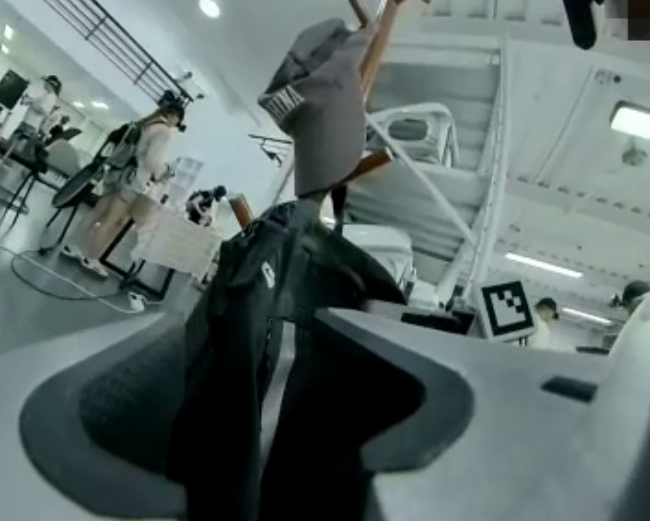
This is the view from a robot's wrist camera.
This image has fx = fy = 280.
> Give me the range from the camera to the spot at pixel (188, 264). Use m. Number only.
2.073
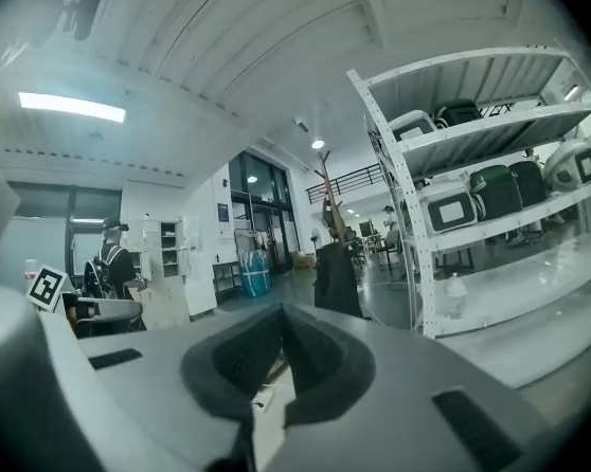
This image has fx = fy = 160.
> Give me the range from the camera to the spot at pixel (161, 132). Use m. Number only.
1.477
